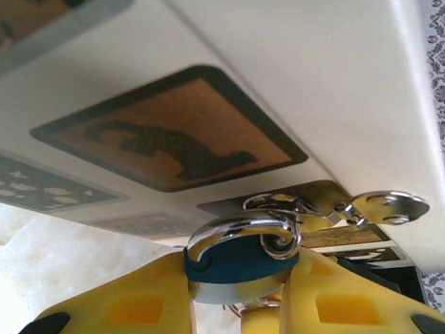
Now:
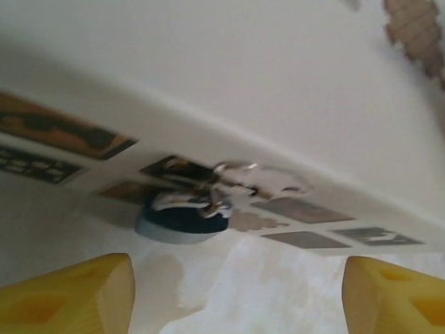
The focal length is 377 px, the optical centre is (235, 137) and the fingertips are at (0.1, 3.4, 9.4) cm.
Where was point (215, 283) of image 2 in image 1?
[26, 225]
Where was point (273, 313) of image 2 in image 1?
[77, 267]
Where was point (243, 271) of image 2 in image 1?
[61, 222]
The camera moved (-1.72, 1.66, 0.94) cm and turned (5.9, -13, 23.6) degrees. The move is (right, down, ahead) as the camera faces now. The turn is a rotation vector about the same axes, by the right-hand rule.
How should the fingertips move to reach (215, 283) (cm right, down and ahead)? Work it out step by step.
Match in image 1: (26, 225)
Lens distortion: small
Corrected for the turn = (26, 225) rotated by (-5.9, 13, -23.6) degrees = (175, 314)
Parallax in x = 175 − 215 = -40 px
Pixels from centre = 175 − 235 = -60 px
Depth = (focal length × move right − pixels from centre × move ahead) / parallax = (377 × (-1.72) − (-60) × 0.94) / (-40) = (-648.44 − (-56.4)) / (-40) = -592.04 / (-40) = 14.8 cm
Right of the camera = (x − centre x) × depth / focal length = (215 − 235) × 14.8 / 377 = -0.8 cm
Down from the camera = (y − centre y) × depth / focal length = (283 − 137) × 14.8 / 377 = 5.7 cm
From the fingertips = (right, down, depth) − fingertips = (-0.8, 5.7, 14.8) − (0.1, 3.4, 9.4) = (-0.9, 2.3, 5.4) cm
Would the fingertips close on that exact spot? no
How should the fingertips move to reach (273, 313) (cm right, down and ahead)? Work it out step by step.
Match in image 1: (77, 267)
Lens distortion: small
Corrected for the turn = (77, 267) rotated by (-5.9, 13, -23.6) degrees = (234, 339)
Parallax in x = 234 − 273 = -39 px
Pixels from centre = 234 − 235 = -1 px
Depth = (focal length × move right − pixels from centre × move ahead) / parallax = (377 × (-1.72) − (-1) × 0.94) / (-39) = (-648.44 − (-0.94)) / (-39) = -647.5 / (-39) = 16.6 cm
Right of the camera = (x − centre x) × depth / focal length = (273 − 235) × 16.6 / 377 = 1.7 cm
Down from the camera = (y − centre y) × depth / focal length = (313 − 137) × 16.6 / 377 = 7.7 cm
From the fingertips = (right, down, depth) − fingertips = (1.7, 7.7, 16.6) − (0.1, 3.4, 9.4) = (1.6, 4.3, 7.2) cm
Would the fingertips close on that exact spot? no
